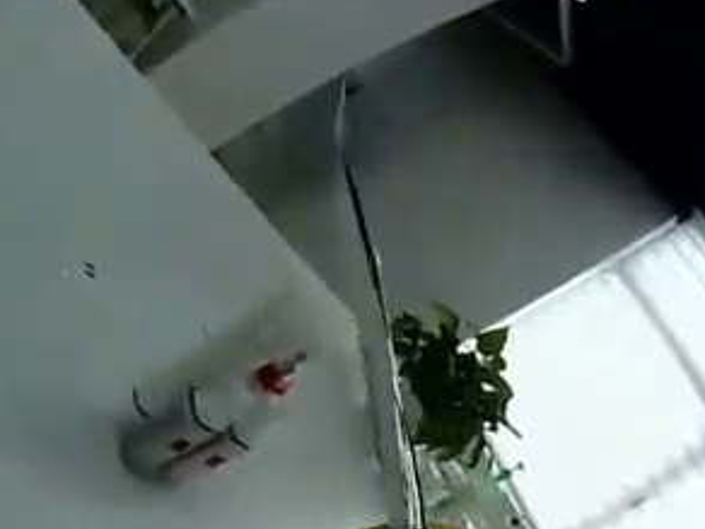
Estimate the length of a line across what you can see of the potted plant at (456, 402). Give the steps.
Actual size ~ 38.6 cm
Endpoints: (445, 308), (464, 462)
Size in pixels = sqrt((464 - 445)**2 + (462 - 308)**2) = 155 px
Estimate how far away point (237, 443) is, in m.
0.36
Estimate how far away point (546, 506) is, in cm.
228.1
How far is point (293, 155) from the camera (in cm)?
332.4
